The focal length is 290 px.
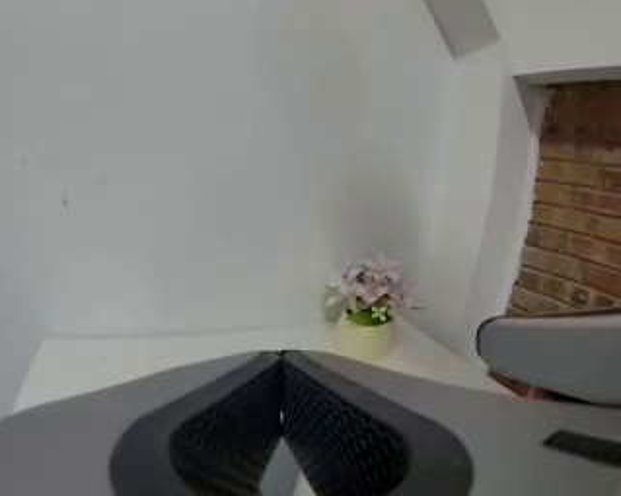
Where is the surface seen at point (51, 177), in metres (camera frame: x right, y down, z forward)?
(-0.431, -0.103, 0.374)

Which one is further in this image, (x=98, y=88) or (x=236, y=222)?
(x=236, y=222)

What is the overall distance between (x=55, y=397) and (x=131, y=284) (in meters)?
0.231

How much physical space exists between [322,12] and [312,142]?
0.956 ft

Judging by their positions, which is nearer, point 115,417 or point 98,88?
point 115,417

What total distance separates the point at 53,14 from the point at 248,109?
397mm

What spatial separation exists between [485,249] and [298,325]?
52.2cm

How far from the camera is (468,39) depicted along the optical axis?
25.32 inches

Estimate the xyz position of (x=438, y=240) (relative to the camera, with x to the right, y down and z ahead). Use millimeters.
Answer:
(369, -16, 822)

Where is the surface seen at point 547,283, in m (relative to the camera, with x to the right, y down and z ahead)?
(0.674, 0.120, 0.735)

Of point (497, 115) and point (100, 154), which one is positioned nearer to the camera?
point (100, 154)

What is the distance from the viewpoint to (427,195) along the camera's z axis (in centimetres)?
78.9

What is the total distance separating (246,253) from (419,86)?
0.610 meters

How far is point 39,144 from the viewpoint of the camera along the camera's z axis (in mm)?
348

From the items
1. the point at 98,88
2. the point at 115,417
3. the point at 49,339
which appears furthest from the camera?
the point at 49,339

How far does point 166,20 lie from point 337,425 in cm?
59.2

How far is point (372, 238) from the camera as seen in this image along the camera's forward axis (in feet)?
2.395

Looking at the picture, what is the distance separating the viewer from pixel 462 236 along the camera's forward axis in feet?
2.496

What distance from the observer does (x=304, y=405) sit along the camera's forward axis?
0.301ft

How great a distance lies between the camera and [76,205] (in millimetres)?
407

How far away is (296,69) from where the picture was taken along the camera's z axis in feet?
1.699

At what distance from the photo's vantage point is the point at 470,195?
0.733m

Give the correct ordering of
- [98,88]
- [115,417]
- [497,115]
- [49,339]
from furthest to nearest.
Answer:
[497,115]
[49,339]
[98,88]
[115,417]
